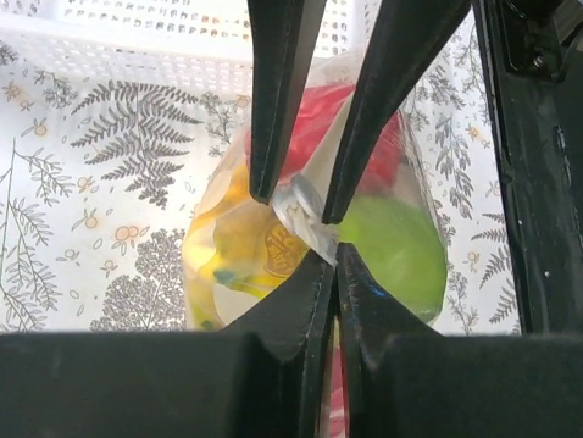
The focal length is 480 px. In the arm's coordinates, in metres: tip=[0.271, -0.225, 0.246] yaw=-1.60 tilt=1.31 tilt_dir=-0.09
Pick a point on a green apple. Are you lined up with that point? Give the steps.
Green apple: at (394, 237)
Spot straight below the gripper: (268, 342)
Offset right in the image ~ 0.042 m
Offset up in the image ~ 0.029 m
Image right, in the arm's axes = (cos(yaw), sin(yaw)) = (cos(-1.60), sin(-1.60)) = (-0.029, -1.000)
Image up, in the arm's axes = (-sin(yaw), cos(yaw)) = (1.000, -0.029)
Move = offset right * image right + offset up * image up = 0.042 * (-0.029, -1.000) + 0.029 * (1.000, -0.029) = (0.028, -0.043) m
Target = tip + move = (0.271, -0.225) + (0.028, -0.043) = (0.299, -0.268) m
Distance to move = sqrt(0.028**2 + (-0.043)**2) = 0.051 m
Lined up (within 0.02 m)? 0.051 >= 0.02, so no
